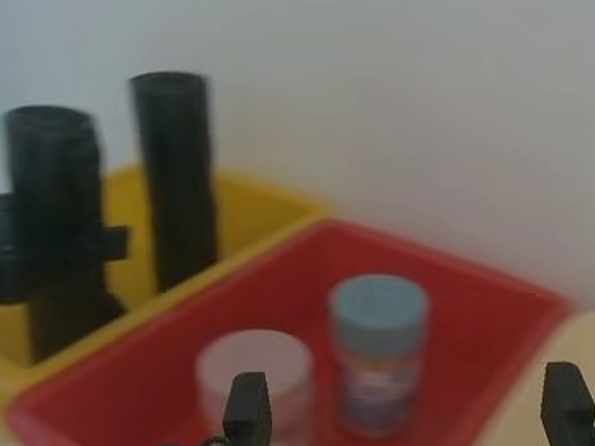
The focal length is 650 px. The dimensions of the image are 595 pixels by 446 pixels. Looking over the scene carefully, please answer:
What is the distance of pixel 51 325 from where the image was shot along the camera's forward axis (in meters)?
0.37

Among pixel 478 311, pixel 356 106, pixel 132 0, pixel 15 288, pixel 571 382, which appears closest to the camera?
pixel 571 382

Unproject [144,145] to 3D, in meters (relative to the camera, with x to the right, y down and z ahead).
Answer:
(-0.088, -0.044, 0.394)

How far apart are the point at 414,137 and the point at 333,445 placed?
0.20 metres

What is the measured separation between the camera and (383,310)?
32.3 cm

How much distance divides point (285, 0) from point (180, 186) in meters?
0.15

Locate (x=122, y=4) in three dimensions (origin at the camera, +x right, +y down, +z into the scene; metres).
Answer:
(-0.140, -0.177, 0.559)

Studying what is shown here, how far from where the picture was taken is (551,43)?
348 mm

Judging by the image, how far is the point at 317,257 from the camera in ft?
1.44

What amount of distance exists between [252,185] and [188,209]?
9.4 centimetres

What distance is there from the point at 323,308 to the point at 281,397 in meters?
0.19

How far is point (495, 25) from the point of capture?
364 millimetres

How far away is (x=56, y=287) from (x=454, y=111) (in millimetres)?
248

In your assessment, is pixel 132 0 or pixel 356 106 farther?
pixel 132 0

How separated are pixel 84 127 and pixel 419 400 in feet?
0.78

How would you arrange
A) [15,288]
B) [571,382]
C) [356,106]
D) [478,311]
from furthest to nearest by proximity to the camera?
[356,106] > [478,311] > [15,288] > [571,382]

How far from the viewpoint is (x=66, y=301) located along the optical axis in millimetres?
363

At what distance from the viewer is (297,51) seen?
1.509 feet

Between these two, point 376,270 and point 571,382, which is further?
point 376,270

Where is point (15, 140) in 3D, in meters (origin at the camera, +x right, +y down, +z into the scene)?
(-0.135, -0.039, 0.335)

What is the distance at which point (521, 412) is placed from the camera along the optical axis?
0.28m

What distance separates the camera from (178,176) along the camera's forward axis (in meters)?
0.40
